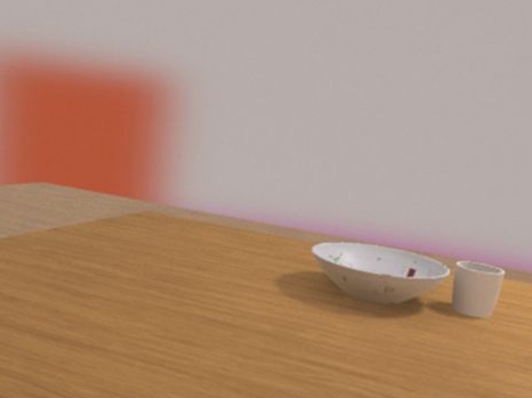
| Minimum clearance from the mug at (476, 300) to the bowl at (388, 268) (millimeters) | 10mm |
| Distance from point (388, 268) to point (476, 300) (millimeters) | 174mm |
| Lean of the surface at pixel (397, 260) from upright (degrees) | 39° |
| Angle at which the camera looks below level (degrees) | 7° |
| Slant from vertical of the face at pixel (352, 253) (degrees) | 39° |
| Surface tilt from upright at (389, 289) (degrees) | 44° |
